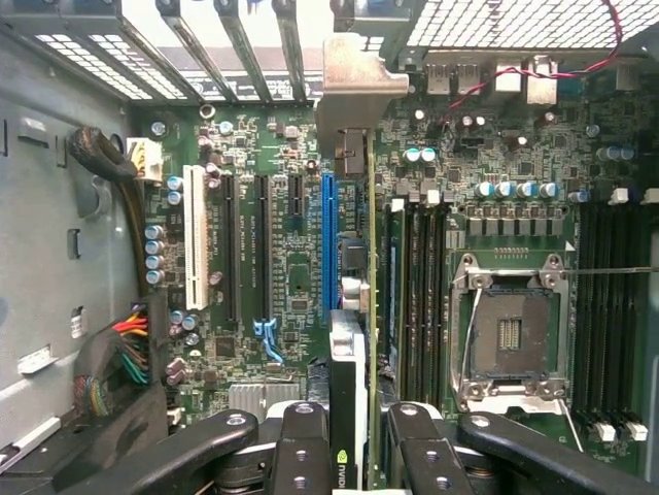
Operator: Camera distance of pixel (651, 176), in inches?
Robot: 10.0 in
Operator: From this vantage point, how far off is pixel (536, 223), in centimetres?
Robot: 25.0 cm
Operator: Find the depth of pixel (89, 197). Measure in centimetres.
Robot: 20.6 cm
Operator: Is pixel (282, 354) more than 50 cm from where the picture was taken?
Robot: No
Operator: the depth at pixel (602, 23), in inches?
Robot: 7.3 in
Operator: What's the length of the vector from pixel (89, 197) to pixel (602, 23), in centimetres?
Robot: 26.3 cm
